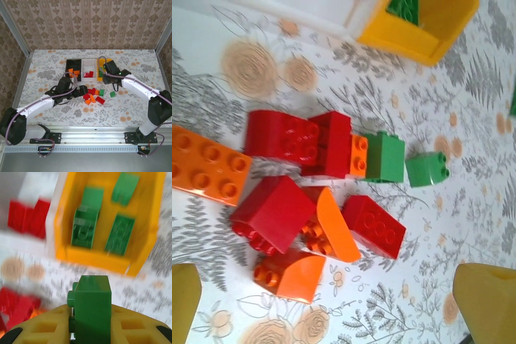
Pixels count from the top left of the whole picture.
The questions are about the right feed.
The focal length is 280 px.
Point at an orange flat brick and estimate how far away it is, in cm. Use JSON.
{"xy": [201, 166], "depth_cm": 15.3}
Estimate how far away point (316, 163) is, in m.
0.20
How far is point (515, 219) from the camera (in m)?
0.52
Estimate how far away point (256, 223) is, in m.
0.16
